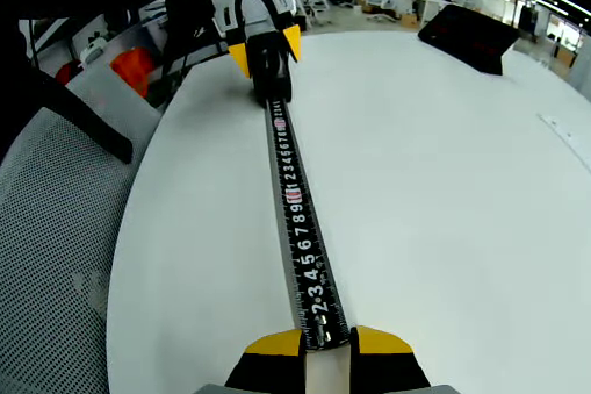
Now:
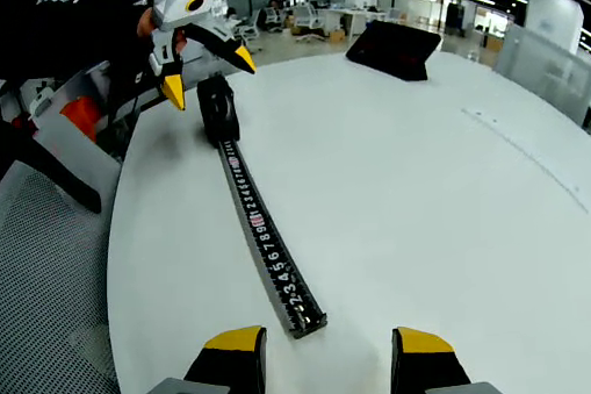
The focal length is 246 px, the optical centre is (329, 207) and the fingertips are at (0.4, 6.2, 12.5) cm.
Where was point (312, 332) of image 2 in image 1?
[330, 350]
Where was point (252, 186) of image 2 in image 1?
[296, 154]
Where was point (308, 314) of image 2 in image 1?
[331, 329]
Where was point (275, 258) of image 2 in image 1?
[306, 248]
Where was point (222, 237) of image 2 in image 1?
[249, 210]
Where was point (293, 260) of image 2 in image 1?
[326, 255]
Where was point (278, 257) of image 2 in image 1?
[309, 247]
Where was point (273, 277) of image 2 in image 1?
[298, 272]
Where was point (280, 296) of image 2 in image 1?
[301, 299]
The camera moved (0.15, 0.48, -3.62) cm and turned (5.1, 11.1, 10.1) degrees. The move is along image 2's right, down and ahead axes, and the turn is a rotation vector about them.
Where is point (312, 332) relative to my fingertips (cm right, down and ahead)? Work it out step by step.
In image 1: (330, 350)
Lens distortion: noticeable, but triangulation still works here
Without the rotation = (330, 350) rotated by (-5.1, -11.1, -10.1) degrees = (310, 384)
Disparity in y = 384 − 332 = 52 px
Pixels from centre = 384 − 207 = 177 px
Depth = (focal length × move down − pixels from centre × move ahead) ÷ disparity = (246 × 0.48 − 177 × (-3.62)) ÷ 52 = (118.08 − (-640.74)) ÷ 52 = 758.82 ÷ 52 = 14.6 cm
Right of the camera ≈ -1.1 cm
Down from the camera ≈ 8.2 cm
Offset = (right, down, depth) − fingertips = (-1.1, 8.2, 14.6) − (0.4, 6.2, 12.5) = (-1.5, 2.0, 2.1) cm
Is that point where the fingertips would close? no
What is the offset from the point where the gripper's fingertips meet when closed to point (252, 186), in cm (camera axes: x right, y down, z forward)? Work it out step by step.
In image 1: (296, 154)
Lens distortion: too large to triangulate
Depth by eye ≈ 23.4 cm
Right of the camera ≈ -7.5 cm
Down from the camera ≈ -2.0 cm
Offset = (right, down, depth) − fingertips = (-7.5, -2.0, 23.4) − (0.4, 6.2, 12.5) = (-7.9, -8.2, 10.9) cm
Is that point where the fingertips would close? no
